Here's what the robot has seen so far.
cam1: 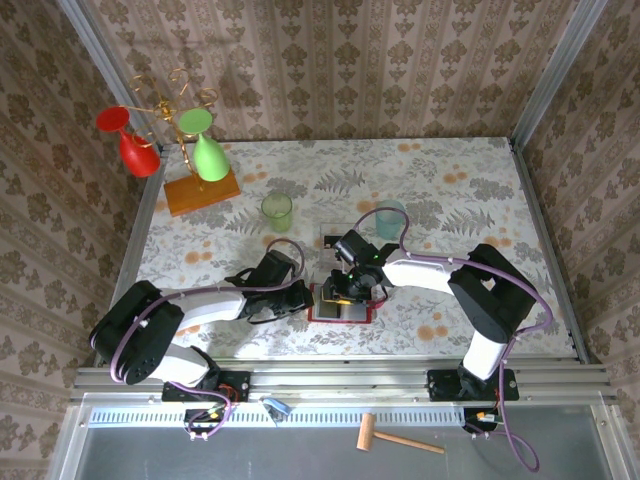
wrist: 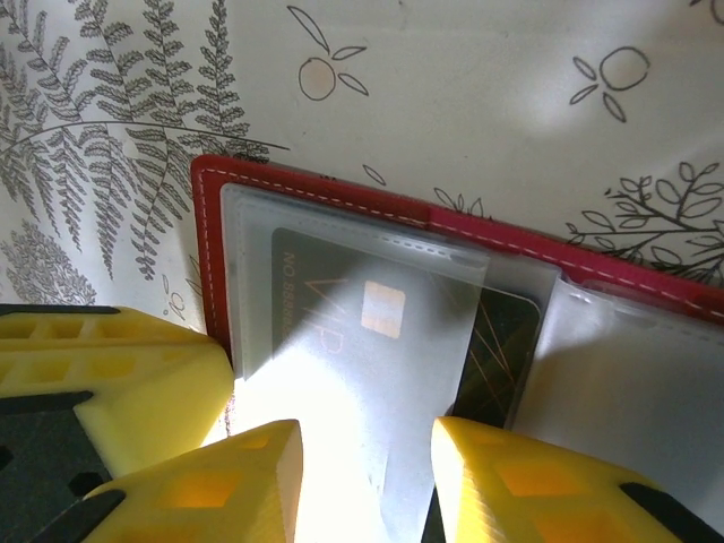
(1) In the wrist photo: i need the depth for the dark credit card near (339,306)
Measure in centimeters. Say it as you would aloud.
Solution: ten centimetres
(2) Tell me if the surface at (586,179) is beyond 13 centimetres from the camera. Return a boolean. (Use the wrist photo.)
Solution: false
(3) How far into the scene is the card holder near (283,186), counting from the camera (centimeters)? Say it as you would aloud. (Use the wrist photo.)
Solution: ten centimetres
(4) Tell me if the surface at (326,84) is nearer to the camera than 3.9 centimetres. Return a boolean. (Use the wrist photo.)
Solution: false
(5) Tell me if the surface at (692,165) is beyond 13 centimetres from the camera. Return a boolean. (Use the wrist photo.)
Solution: false
